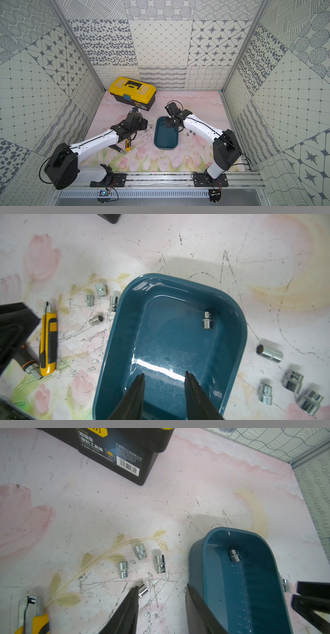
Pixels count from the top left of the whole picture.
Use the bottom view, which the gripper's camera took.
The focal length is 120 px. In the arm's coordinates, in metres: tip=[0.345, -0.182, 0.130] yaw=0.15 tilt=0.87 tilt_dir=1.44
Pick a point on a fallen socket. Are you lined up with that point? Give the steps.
Fallen socket: pixel (142, 591)
Going straight down, the gripper lands at: (142, 584)
Error right in the picture ≈ 0.001 m
Error up in the picture ≈ -0.010 m
Picture right, in the arm's axes = (cos(yaw), sin(yaw)) = (cos(0.15), sin(0.15)) = (0.989, 0.149)
Picture up, in the arm's axes = (-sin(yaw), cos(yaw)) = (-0.149, 0.989)
Move = error right × picture right + error up × picture up = 0.001 × (0.989, 0.149) + (-0.010) × (-0.149, 0.989) = (0.002, -0.010) m
Target = tip + move = (0.345, -0.182) + (0.002, -0.010) = (0.347, -0.192) m
Distance to move = √(0.002² + (-0.010)²) = 0.010 m
Lined up (within 0.02 m)? 0.010 < 0.02, so yes
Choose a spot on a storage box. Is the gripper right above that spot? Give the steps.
Storage box: pixel (241, 588)
Going straight down, the gripper lands at: (142, 584)
Error right in the picture ≈ 0.213 m
Error up in the picture ≈ -0.013 m
Picture right, in the arm's axes = (cos(yaw), sin(yaw)) = (cos(0.15), sin(0.15)) = (0.989, 0.149)
Picture up, in the arm's axes = (-sin(yaw), cos(yaw)) = (-0.149, 0.989)
Move = error right × picture right + error up × picture up = 0.213 × (0.989, 0.149) + (-0.013) × (-0.149, 0.989) = (0.213, 0.019) m
Target = tip + move = (0.345, -0.182) + (0.213, 0.019) = (0.558, -0.163) m
Distance to move = √(0.213² + 0.019²) = 0.214 m
Lined up (within 0.02 m)? 0.214 ≥ 0.02, so no
